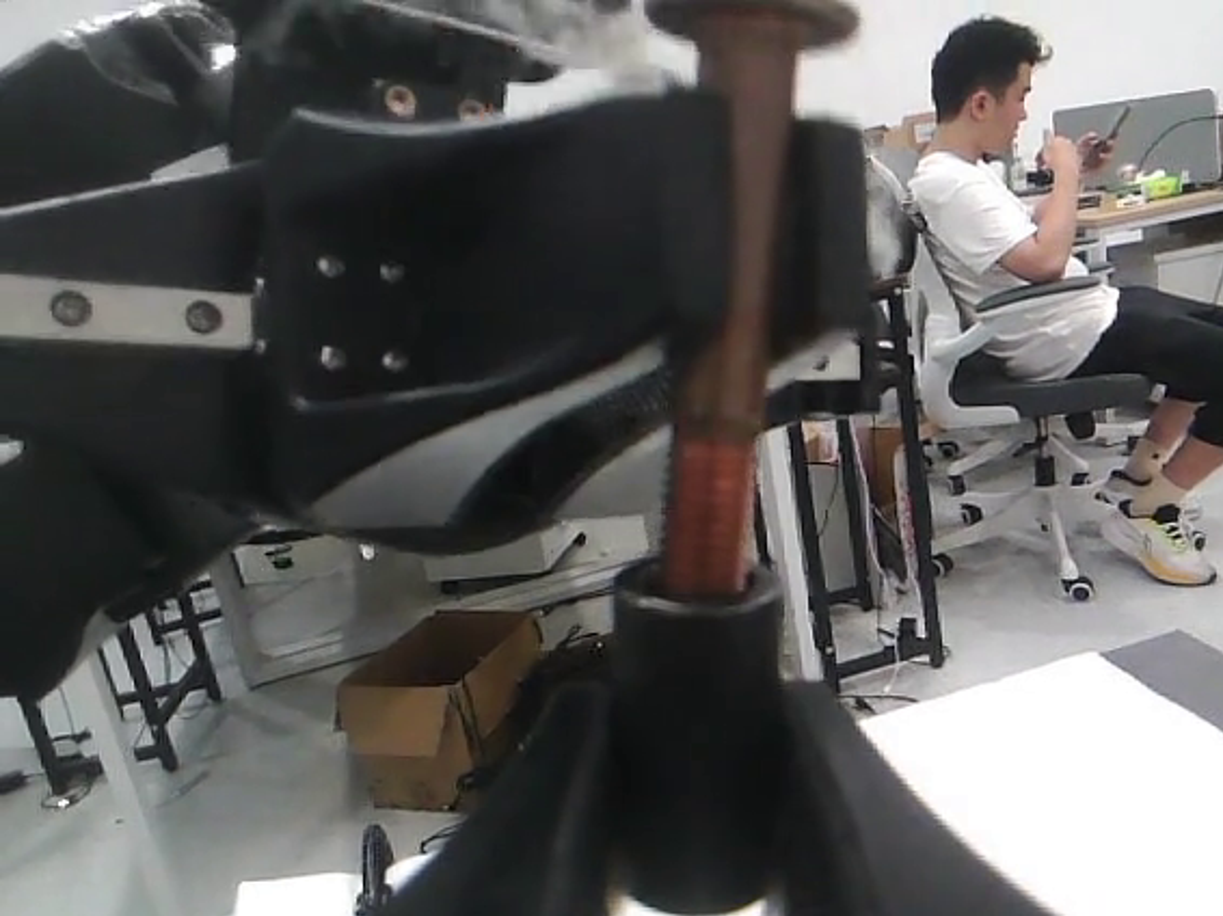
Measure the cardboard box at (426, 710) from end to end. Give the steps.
Real size ≈ 30.7 cm
Opposite edges: (338, 710), (511, 710)
Size in the image = 511 - 338 = 173 px
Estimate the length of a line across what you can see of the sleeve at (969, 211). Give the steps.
Real size ≈ 15.6 cm
Opposite edges: (939, 237), (998, 187)
Size in the image = sqrt((998 - 939)^2 + (237 - 187)^2) = 77 px
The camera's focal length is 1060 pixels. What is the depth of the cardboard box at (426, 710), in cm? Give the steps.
Depth = focal length * real size / size in the image = 1060 * 30.7 / 173 = 188.1 cm
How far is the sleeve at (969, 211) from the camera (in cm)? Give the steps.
Depth = focal length * real size / size in the image = 1060 * 15.6 / 77 = 214.8 cm
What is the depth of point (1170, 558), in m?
2.386
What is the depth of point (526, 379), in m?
0.119
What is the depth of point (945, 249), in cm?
228.9
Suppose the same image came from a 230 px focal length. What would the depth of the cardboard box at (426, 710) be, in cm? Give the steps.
Depth = focal length * real size / size in the image = 230 * 30.7 / 173 = 40.8 cm
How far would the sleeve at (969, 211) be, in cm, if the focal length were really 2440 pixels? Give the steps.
Depth = focal length * real size / size in the image = 2440 * 15.6 / 77 = 494.3 cm
